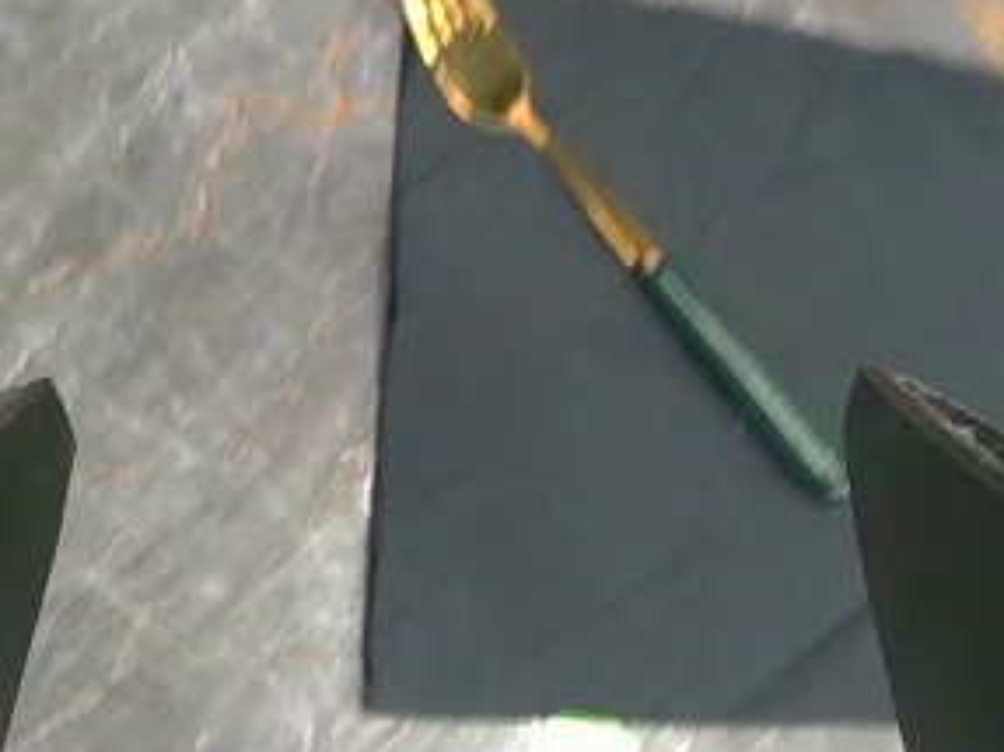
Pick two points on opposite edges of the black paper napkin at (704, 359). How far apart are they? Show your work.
True size ~ 19.7 cm
Edge pixels: (690, 721), (719, 15)
Size in pixels = sqrt((719 - 690)**2 + (721 - 15)**2) = 707 px
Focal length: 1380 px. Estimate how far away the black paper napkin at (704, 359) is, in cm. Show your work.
Depth = focal length * true size / size in pixels = 1380 * 19.7 / 707 = 38.5 cm
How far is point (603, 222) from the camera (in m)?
0.372
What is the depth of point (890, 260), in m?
0.402
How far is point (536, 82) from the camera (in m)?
0.379
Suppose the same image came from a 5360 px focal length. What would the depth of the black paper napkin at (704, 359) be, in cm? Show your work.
Depth = focal length * true size / size in pixels = 5360 * 19.7 / 707 = 149.4 cm
